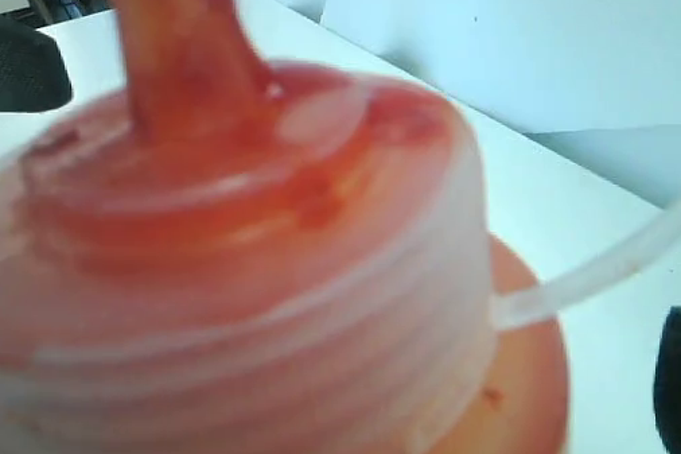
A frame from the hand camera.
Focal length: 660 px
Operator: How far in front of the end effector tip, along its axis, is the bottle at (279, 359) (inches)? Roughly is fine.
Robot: I'd say 5 inches.
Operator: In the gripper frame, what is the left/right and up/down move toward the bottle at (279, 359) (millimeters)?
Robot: The gripper should go 42 millimeters to the left and 83 millimeters down.
